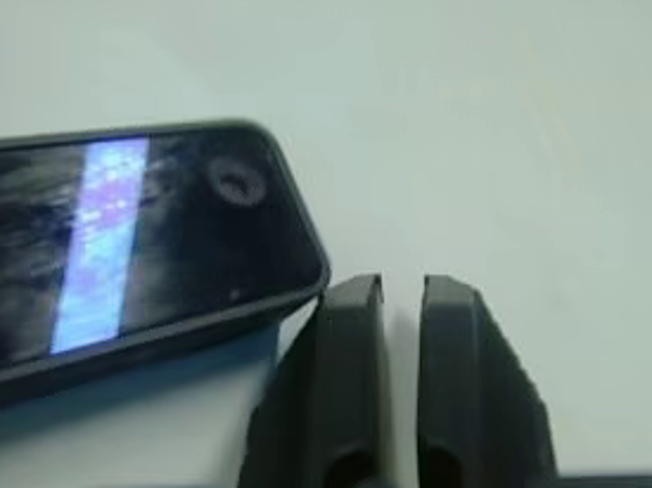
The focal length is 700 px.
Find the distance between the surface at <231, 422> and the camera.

approximately 9.3cm

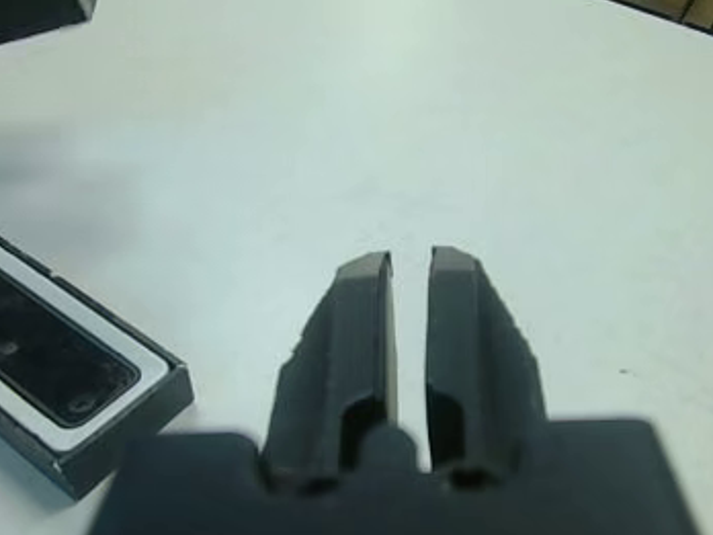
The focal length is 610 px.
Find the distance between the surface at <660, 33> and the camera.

approximately 52.6cm

